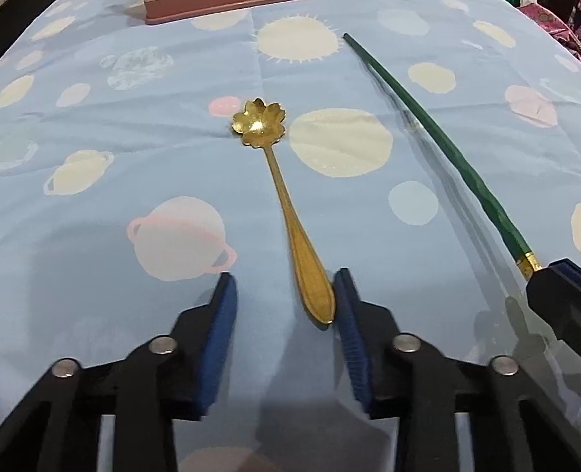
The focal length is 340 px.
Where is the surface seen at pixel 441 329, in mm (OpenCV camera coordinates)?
(59, 38, 121)

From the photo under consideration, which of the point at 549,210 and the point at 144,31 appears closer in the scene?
the point at 549,210

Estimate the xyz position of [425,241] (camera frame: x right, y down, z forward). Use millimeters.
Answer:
(59, 3, 140)

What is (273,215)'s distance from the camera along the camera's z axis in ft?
0.485

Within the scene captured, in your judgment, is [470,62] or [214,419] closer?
[214,419]

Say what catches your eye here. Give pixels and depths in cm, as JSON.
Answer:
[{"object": "planet-print tablecloth", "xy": [115, 142], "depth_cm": 17.2}, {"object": "gold spoon", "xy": [282, 193], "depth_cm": 15.3}]

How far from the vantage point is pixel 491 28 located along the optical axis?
24.5 centimetres

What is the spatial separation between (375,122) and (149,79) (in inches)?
6.03

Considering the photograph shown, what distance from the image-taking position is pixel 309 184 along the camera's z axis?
0.156m

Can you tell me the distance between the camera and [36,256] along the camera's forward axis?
0.136m

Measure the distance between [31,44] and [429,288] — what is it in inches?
17.62

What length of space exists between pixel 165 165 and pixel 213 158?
0.084 ft

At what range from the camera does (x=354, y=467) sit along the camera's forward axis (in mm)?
98

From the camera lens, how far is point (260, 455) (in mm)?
100

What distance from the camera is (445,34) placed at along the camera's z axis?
228mm

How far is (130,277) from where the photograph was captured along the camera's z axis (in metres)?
0.133

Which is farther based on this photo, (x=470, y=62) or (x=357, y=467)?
(x=470, y=62)

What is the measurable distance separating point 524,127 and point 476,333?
0.473 feet
